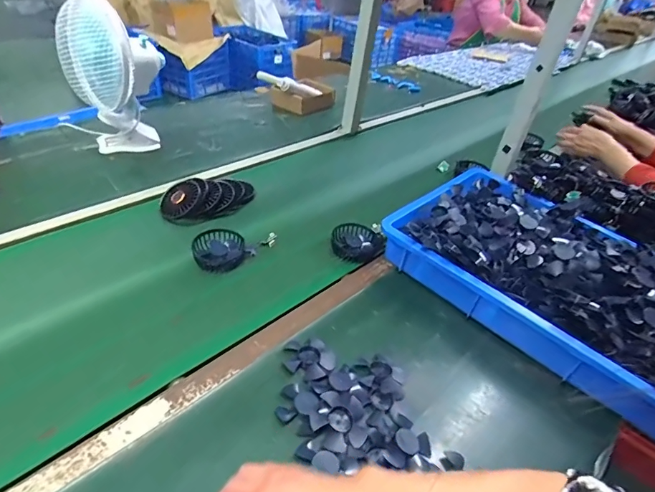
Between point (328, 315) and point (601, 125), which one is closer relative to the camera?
point (328, 315)

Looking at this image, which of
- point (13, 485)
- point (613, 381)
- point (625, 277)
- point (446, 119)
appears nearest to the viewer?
point (13, 485)

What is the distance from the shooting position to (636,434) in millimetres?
561

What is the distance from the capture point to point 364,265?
0.758 meters

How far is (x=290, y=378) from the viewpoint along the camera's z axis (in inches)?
21.77

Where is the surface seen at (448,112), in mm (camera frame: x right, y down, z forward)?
(321, -355, 1117)

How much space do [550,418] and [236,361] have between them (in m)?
0.458

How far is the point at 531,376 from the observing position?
637 mm

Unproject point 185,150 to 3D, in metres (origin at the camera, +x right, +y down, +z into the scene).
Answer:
(-0.348, -0.236, 1.035)

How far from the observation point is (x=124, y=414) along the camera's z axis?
1.617ft

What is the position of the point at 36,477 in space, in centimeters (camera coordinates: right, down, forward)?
(-30.1, 23.9, 43.5)

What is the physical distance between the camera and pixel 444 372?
2.030 ft

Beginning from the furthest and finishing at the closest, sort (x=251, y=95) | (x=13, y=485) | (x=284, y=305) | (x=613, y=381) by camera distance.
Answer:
(x=251, y=95) → (x=284, y=305) → (x=613, y=381) → (x=13, y=485)

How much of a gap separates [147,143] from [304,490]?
88.8cm

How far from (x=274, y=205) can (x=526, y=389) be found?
31.98 inches

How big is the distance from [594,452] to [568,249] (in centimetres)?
30.8

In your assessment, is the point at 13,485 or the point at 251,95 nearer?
the point at 13,485

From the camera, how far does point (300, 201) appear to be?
121.5cm

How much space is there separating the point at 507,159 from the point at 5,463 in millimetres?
1191

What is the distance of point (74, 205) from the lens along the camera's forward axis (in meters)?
0.811

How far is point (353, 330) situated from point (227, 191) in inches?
15.90

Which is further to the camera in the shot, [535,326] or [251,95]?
[251,95]

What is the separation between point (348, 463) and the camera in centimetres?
47.5
